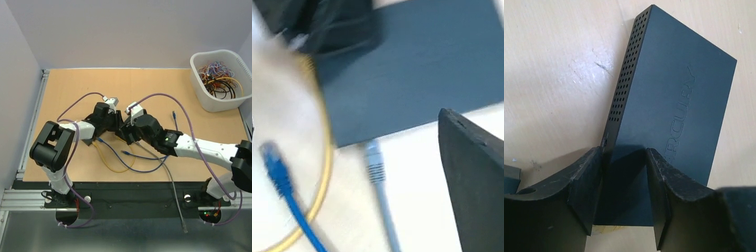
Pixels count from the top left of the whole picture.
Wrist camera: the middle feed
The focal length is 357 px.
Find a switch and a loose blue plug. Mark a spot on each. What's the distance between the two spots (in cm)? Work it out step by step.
Switch: at (426, 62), depth ≈ 27.3 cm
Loose blue plug: at (275, 170), depth ≈ 27.1 cm
Offset in the image plane ≈ 14.2 cm
Depth offset = 27.3 - 27.1 = 0.2 cm
Total distance = sqrt(offset in the image plane^2 + depth offset^2) = sqrt(14.2^2 + 0.2^2) = 14.2 cm
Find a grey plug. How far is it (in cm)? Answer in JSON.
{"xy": [375, 163], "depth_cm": 26.9}
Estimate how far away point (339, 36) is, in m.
0.235
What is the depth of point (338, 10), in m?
0.216
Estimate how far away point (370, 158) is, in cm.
27.0
